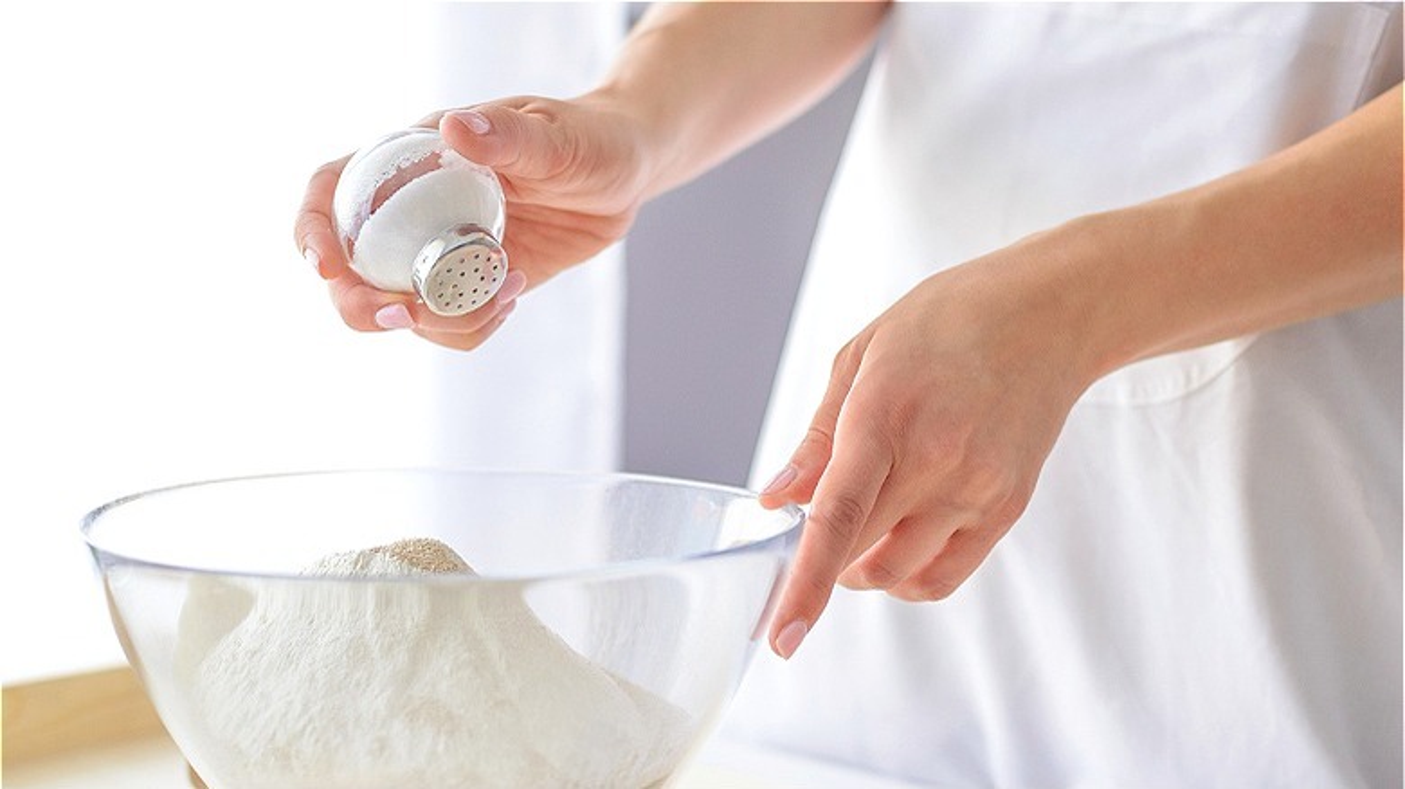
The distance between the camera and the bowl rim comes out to 71.6 centimeters.
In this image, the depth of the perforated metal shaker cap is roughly 92.2 centimeters.
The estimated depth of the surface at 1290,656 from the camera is 115.6 centimeters.
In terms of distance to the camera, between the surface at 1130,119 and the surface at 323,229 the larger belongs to the surface at 1130,119.
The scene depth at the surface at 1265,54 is 116.8 centimeters.
